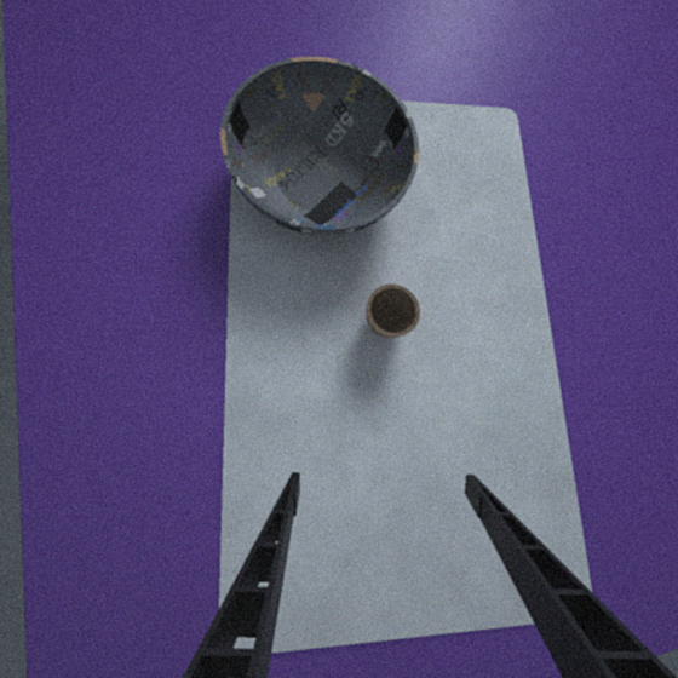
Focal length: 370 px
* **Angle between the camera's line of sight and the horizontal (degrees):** 76
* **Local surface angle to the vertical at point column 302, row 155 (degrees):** 90
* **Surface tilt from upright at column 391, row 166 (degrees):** 47
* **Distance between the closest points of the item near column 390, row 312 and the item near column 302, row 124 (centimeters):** 5
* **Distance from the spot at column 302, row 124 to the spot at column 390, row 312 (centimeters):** 20
